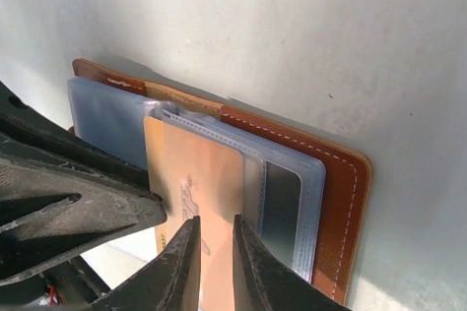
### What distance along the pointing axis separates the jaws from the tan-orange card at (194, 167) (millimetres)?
Around 23 millimetres forward.

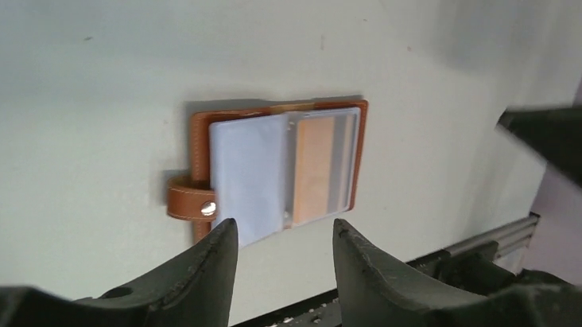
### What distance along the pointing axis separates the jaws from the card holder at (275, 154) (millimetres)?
Around 91 millimetres forward.

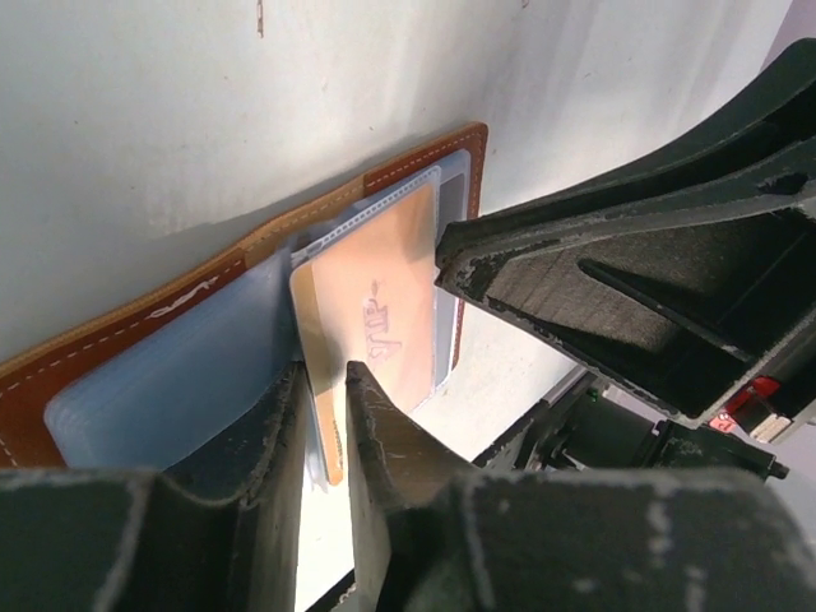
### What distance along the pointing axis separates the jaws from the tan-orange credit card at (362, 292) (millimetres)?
Around 20 millimetres forward.

